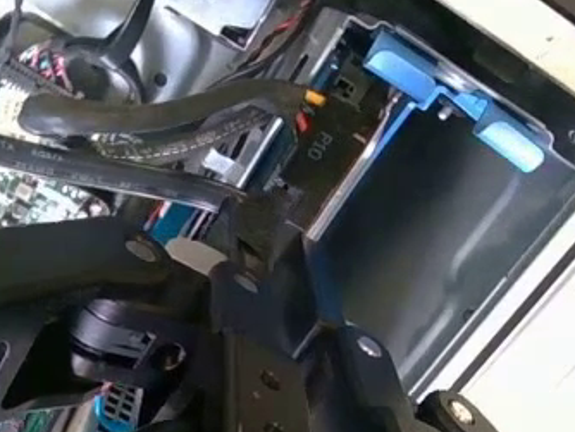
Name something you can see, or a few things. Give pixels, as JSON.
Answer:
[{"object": "blue carrier", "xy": [434, 83]}]

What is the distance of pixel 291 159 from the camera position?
166 millimetres

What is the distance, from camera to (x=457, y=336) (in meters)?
0.182

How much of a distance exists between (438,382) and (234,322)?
0.090 meters

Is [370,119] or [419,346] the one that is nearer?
[370,119]

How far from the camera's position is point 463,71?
0.531 feet

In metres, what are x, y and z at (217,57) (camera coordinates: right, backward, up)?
(-0.031, -0.303, 0.069)

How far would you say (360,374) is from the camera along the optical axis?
10.7 centimetres

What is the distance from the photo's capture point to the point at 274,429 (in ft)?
0.269

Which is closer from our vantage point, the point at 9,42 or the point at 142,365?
the point at 142,365

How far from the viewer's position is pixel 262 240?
0.139m

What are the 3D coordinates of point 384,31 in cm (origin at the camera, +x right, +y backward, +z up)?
(2.2, -16.0, 4.1)

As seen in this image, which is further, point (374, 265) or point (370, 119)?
point (374, 265)

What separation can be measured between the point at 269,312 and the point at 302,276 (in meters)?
0.020

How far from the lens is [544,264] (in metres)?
0.166

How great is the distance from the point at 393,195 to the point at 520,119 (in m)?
0.108

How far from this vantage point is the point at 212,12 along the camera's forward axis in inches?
8.21

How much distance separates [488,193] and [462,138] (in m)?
0.041
